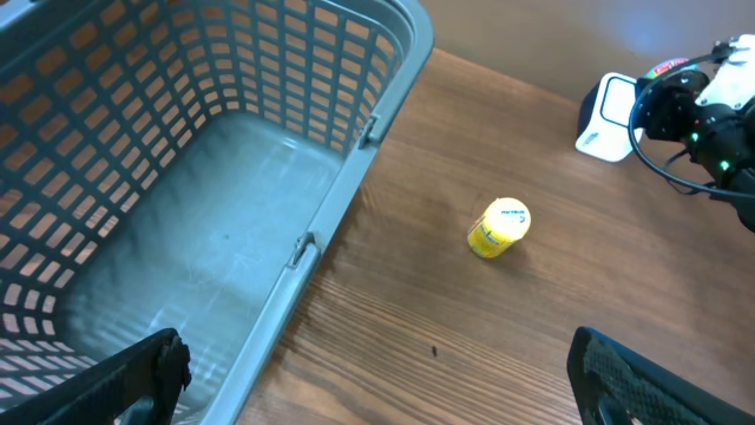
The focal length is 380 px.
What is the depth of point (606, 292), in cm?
56.1
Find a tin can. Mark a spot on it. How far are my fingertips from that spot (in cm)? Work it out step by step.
Where the fingertips would meet: pixel (374, 348), depth ≈ 9.5 cm
Tin can: pixel (499, 229), depth ≈ 48.3 cm
Forward = object depth - fingertip depth = 48.3 - 9.5 = 38.8 cm
Right of the fingertips ≈ 15.4 cm
Down from the fingertips ≈ -1.3 cm
Total distance = √(forward² + right² + down²) = √(38.8² + 15.4² + (-1.3)²) = 41.8 cm
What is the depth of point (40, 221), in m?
0.36
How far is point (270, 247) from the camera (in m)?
0.49
